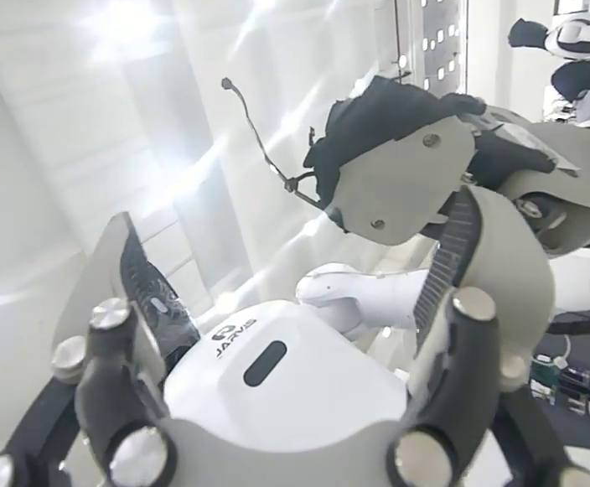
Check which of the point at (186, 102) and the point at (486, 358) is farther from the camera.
Of the point at (186, 102) and the point at (486, 358), the more remote from the camera is the point at (186, 102).
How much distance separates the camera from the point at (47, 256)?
The z-distance from the camera to the point at (47, 256) is 4.40m.
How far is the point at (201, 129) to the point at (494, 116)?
The point at (201, 129) and the point at (494, 116) are 5.28m apart.
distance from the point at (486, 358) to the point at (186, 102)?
The point at (186, 102) lies at a distance from the point at (486, 358) of about 5.40m.
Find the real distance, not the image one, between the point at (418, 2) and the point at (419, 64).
The Euclidean distance from the point at (418, 2) to the point at (419, 64) measures 1.17m.
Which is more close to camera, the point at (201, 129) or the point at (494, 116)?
Between the point at (201, 129) and the point at (494, 116), the one more in the foreground is the point at (494, 116).
